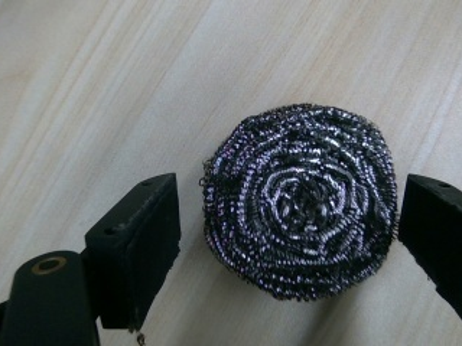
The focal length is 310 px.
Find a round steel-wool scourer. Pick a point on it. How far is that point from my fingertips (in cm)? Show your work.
Where the fingertips would meet: at (289, 193), depth: about 11.4 cm
Round steel-wool scourer: at (298, 182), depth: about 8.5 cm
Forward = object depth - fingertip depth = 8.5 - 11.4 = -2.9 cm
Right of the fingertips: about 0.0 cm
Down from the fingertips: about -0.5 cm
Straight-line distance = sqrt(forward^2 + right^2 + down^2) = sqrt((-2.9)^2 + 0.0^2 + (-0.5)^2) = 2.9 cm
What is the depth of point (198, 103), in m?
0.127
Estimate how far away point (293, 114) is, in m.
0.091
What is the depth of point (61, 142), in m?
0.124
